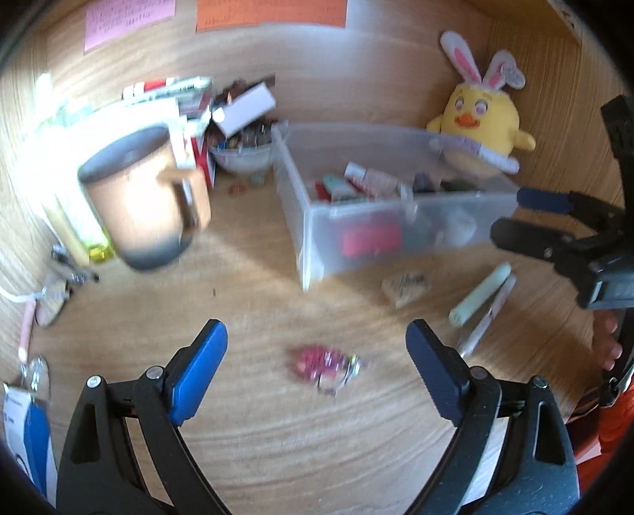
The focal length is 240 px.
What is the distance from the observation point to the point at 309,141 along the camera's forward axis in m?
0.254

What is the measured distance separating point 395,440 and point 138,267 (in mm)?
245

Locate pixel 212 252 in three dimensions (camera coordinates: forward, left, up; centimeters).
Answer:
(21.1, 9.7, 0.3)

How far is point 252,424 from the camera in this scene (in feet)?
0.391

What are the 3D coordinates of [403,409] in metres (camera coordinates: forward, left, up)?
(0.128, -0.056, -0.100)

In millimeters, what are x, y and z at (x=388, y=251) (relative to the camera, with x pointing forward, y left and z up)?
(196, -59, 4)

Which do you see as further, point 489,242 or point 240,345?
point 489,242

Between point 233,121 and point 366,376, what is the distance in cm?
28.3

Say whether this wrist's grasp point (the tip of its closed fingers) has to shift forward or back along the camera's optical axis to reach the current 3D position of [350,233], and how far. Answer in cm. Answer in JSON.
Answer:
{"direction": "forward", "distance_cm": 3.1}

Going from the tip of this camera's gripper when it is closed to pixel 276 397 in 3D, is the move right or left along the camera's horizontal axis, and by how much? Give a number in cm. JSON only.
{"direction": "left", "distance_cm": 2.5}

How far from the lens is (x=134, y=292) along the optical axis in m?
0.174

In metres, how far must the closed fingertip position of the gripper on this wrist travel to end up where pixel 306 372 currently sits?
0.044

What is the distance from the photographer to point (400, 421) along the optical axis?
0.403 ft

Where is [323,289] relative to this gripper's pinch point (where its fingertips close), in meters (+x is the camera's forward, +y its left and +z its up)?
(0.061, -0.005, 0.009)

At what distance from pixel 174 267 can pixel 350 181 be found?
0.208 m

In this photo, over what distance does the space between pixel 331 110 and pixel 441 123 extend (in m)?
0.208

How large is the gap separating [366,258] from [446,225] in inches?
3.05

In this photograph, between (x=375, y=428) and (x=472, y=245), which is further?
(x=472, y=245)

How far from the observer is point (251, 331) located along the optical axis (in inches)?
6.42

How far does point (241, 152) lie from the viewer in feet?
0.804

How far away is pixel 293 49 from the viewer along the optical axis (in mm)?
245

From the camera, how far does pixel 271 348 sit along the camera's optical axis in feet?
0.511

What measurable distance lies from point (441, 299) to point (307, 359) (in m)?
0.123

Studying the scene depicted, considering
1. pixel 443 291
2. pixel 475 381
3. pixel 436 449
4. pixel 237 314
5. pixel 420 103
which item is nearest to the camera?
pixel 475 381

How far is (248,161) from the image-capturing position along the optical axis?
10.19 inches

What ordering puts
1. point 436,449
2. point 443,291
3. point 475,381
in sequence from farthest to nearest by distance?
point 443,291 → point 436,449 → point 475,381
